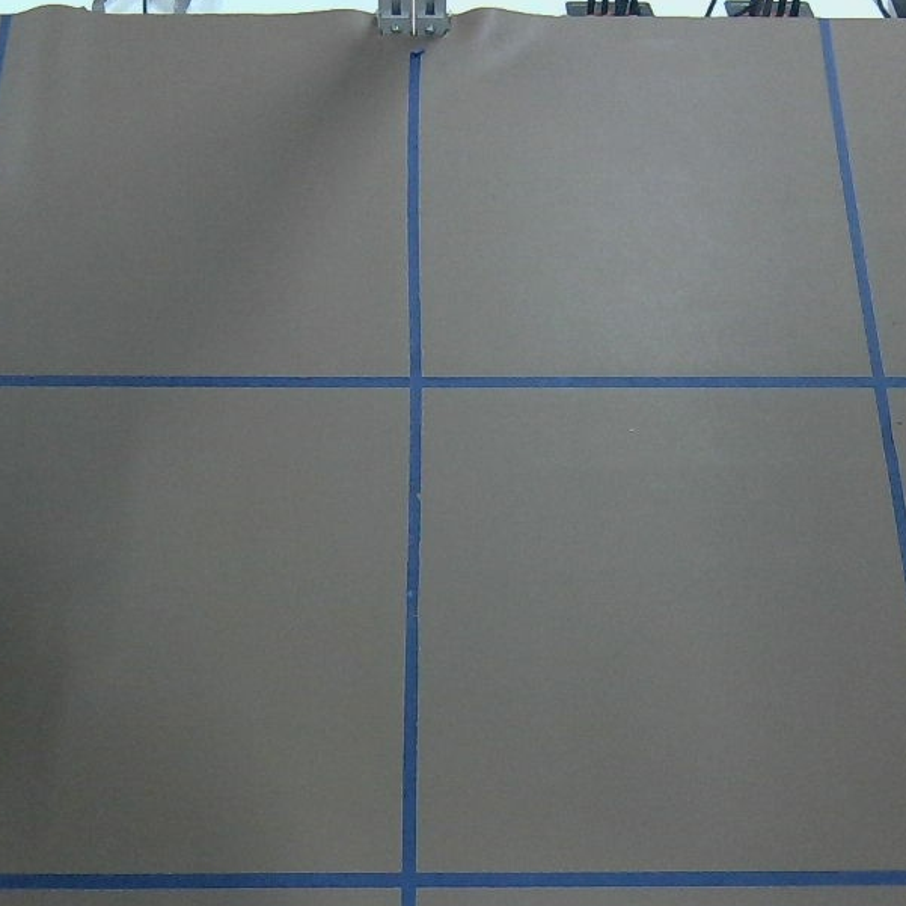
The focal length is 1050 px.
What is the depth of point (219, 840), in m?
0.766
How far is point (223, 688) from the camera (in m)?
0.809
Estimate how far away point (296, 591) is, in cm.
83.1
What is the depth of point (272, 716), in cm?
79.9
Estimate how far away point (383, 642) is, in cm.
82.1
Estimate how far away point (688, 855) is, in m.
0.766
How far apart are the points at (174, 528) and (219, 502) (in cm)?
4.1
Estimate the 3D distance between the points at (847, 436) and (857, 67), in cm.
40.0
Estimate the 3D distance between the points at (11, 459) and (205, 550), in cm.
18.2
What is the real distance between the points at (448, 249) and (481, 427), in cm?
17.6
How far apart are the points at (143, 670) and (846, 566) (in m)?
0.562
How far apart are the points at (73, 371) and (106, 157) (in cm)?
22.4
